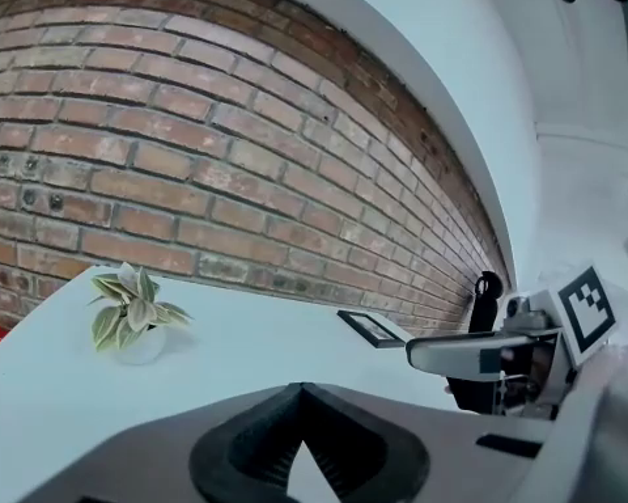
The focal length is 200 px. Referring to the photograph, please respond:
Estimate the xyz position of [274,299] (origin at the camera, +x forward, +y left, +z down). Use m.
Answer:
(0.439, 0.092, 0.110)

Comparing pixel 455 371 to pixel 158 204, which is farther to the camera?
pixel 158 204

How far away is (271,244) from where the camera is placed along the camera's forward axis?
42.7cm

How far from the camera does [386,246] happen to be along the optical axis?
61.3 centimetres

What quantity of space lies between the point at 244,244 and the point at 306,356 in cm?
25.6

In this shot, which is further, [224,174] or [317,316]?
[317,316]

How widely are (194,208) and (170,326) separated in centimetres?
22.4

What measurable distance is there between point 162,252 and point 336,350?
372mm

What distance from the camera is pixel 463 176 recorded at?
780 mm

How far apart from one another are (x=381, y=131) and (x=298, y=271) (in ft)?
1.460

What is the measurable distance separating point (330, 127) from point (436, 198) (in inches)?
19.85

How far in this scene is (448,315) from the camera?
3.432 feet

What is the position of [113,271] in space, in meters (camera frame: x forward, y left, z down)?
(0.255, 0.361, 0.023)

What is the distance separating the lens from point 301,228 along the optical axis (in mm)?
455

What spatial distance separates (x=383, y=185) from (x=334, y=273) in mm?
288

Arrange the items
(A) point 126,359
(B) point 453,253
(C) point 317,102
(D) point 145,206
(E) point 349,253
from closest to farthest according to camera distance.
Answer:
(A) point 126,359 < (D) point 145,206 < (C) point 317,102 < (E) point 349,253 < (B) point 453,253

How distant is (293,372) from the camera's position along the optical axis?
0.217m

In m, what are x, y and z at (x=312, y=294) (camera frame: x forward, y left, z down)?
(0.510, 0.004, 0.112)

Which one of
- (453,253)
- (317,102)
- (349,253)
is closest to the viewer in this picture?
(317,102)

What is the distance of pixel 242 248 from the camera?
1.302ft

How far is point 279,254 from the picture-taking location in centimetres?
44.1

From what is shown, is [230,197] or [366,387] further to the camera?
[230,197]

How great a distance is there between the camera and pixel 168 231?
31.6cm
